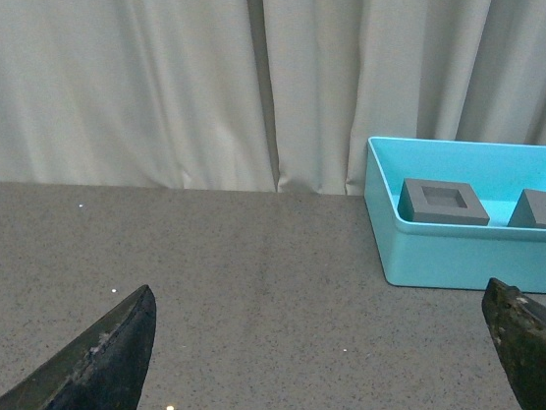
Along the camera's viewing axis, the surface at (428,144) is 625 mm out.
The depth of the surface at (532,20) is 543 mm.
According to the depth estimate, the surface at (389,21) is 521 mm from the camera.
